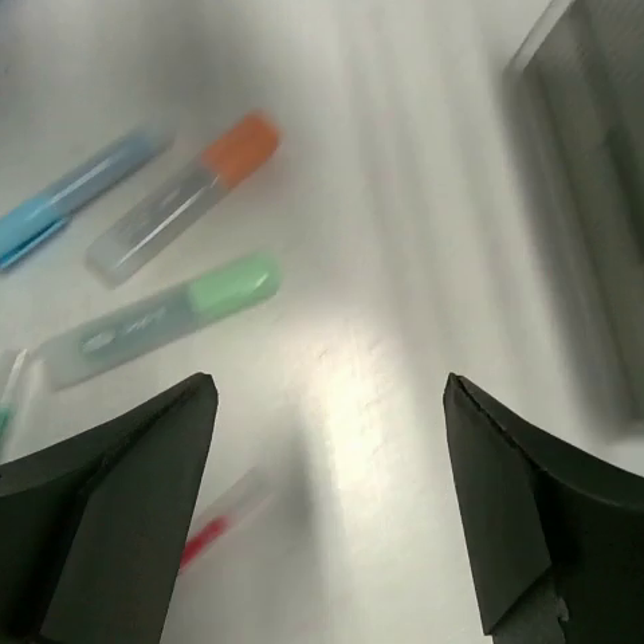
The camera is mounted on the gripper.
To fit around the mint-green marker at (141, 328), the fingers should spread 2.4 centimetres.
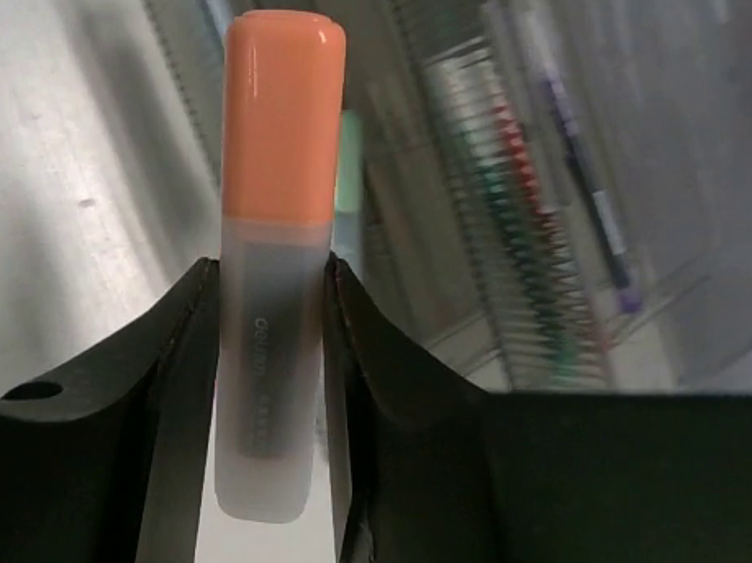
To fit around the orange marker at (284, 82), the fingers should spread 2.1 centimetres.
